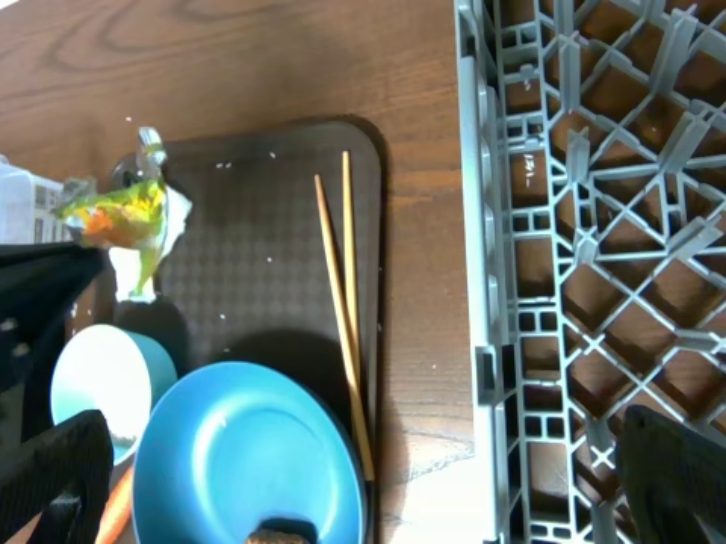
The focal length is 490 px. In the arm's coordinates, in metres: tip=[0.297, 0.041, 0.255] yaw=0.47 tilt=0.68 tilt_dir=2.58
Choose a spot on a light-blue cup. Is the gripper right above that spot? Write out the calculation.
Light-blue cup: pixel (115, 375)
Going straight down, the gripper lands at: (502, 379)
Offset right in the picture ≈ -0.361 m
Offset up in the picture ≈ -0.014 m
Picture right, in the arm's axes = (cos(yaw), sin(yaw)) = (cos(0.47), sin(0.47)) = (0.892, 0.453)
Picture up, in the arm's axes = (-sin(yaw), cos(yaw)) = (-0.453, 0.892)
Move = offset right · picture right + offset up · picture up = -0.361 · (0.892, 0.453) + (-0.014) · (-0.453, 0.892) = (-0.316, -0.176) m
Goal = tip + move = (0.297, 0.041) + (-0.316, -0.176) = (-0.019, -0.135) m
Distance to move = √((-0.316)² + (-0.176)²) = 0.362 m
Lined up (within 0.02 m)? 0.362 ≥ 0.02, so no
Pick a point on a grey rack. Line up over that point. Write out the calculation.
Grey rack: pixel (531, 53)
Going straight down, the gripper lands at: (502, 379)
Offset right in the picture ≈ 0.020 m
Offset up in the picture ≈ 0.220 m
Picture right, in the arm's axes = (cos(yaw), sin(yaw)) = (cos(0.47), sin(0.47)) = (0.892, 0.453)
Picture up, in the arm's axes = (-sin(yaw), cos(yaw)) = (-0.453, 0.892)
Move = offset right · picture right + offset up · picture up = 0.020 · (0.892, 0.453) + 0.220 · (-0.453, 0.892) = (-0.082, 0.205) m
Goal = tip + move = (0.297, 0.041) + (-0.082, 0.205) = (0.215, 0.246) m
Distance to move = √((-0.082)² + 0.205²) = 0.221 m
Already lined up (within 0.02 m)? 0.221 ≥ 0.02, so no
